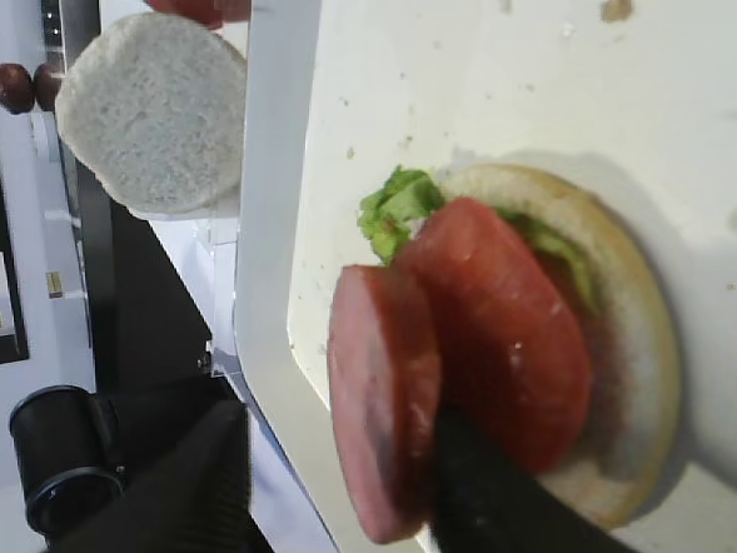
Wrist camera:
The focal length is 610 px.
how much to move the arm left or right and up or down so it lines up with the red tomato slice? right: 3.3 cm, then up: 1.7 cm
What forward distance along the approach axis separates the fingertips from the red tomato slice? about 1.3 cm
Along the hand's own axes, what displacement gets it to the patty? right: 0.8 cm, then up: 1.2 cm, then back: 0.6 cm
